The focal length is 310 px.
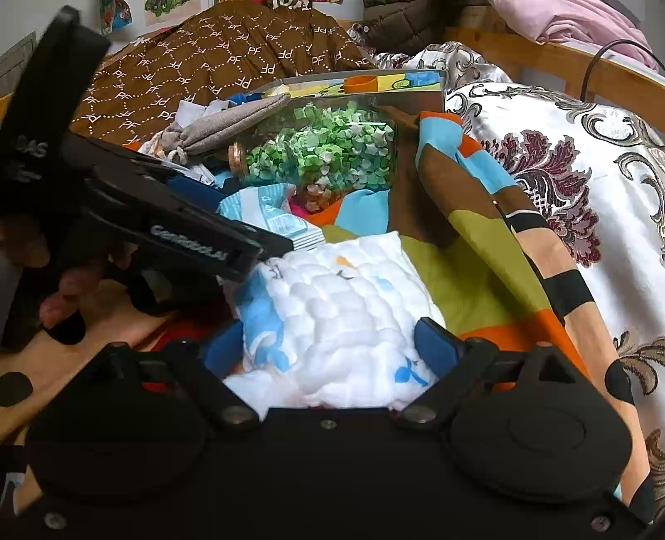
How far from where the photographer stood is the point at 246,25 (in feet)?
1.88

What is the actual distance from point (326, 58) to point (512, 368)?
26.17 inches

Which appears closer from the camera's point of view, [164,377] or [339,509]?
[339,509]

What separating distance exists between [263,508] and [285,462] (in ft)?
0.04

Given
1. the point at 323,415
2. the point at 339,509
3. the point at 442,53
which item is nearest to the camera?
the point at 339,509

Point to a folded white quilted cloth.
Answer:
[332,308]

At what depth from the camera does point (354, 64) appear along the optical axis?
1.681 ft

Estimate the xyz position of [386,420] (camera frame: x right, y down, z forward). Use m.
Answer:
(0.010, 0.033, 0.061)

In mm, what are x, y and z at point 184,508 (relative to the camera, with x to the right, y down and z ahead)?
(-25, 39, 34)

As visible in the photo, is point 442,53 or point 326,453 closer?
point 326,453

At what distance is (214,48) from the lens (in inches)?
21.28

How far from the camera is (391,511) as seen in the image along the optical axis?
0.04 metres

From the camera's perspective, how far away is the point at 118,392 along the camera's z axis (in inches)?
2.17

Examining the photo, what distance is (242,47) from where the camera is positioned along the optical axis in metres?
0.54

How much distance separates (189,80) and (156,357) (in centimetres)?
64.2

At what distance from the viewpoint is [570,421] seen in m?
0.05

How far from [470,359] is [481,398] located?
0.070 ft

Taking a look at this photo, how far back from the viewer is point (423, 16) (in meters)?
0.56
